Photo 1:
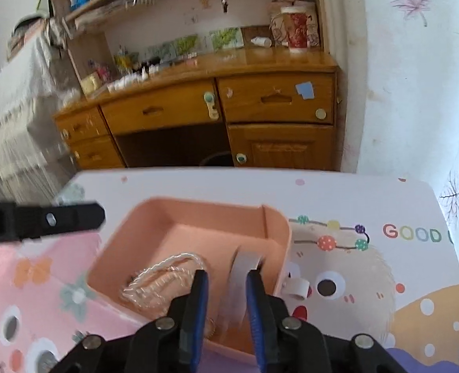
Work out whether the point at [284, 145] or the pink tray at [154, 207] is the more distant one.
The point at [284, 145]
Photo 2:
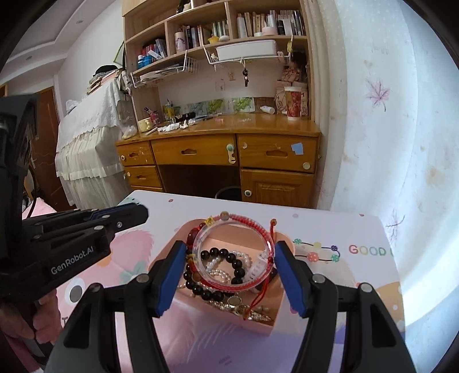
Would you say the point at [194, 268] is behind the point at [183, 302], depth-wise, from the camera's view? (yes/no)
No
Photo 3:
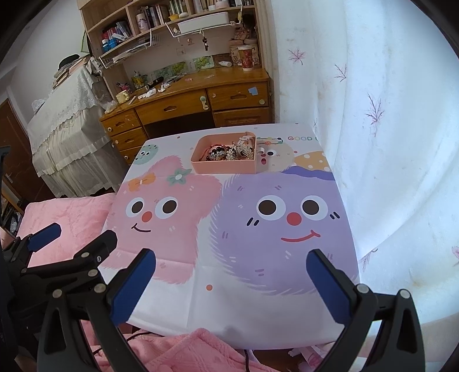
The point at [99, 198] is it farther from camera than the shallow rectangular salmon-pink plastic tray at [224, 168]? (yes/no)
Yes
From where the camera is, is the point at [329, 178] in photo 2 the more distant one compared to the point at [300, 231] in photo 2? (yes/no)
Yes
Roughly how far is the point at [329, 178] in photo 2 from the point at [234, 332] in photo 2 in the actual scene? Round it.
21 inches
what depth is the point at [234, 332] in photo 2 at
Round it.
7 inches
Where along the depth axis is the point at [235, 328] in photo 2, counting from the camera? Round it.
7 inches
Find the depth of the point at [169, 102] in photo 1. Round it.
29 inches
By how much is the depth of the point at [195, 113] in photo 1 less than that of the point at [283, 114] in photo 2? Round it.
7 inches
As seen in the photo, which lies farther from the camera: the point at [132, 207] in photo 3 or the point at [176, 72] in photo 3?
The point at [176, 72] in photo 3
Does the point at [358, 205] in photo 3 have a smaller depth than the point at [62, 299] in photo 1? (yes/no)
No
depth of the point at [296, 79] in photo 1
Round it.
23 inches
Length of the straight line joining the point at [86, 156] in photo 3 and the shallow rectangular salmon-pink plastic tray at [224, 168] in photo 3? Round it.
55 inches
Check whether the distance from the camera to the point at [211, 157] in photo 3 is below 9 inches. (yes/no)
No
